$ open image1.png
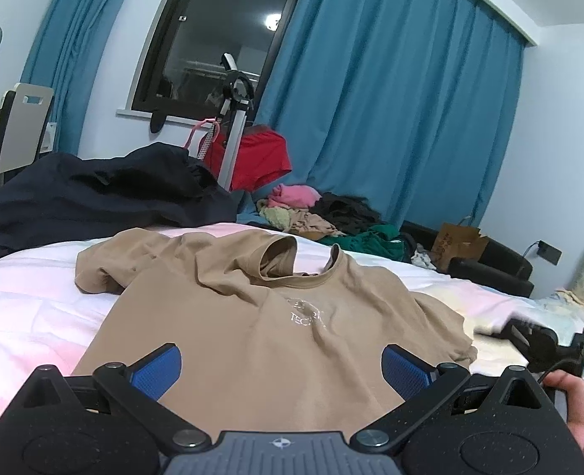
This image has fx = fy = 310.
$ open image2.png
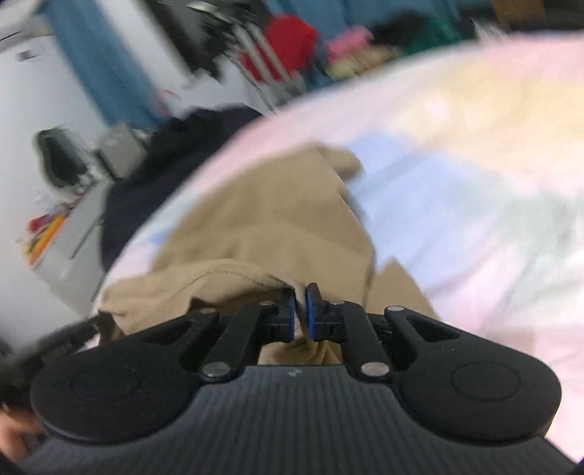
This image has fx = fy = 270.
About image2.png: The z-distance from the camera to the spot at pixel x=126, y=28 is 1.2 m.
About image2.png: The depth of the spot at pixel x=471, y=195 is 0.2 m.
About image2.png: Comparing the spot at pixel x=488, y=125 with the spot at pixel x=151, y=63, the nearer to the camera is the spot at pixel x=488, y=125.
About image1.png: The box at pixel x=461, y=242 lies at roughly 1.6 m from the camera.
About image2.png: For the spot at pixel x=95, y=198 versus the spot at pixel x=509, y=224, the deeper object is the spot at pixel x=95, y=198.
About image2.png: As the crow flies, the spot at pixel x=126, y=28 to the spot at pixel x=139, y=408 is 2.1 m.
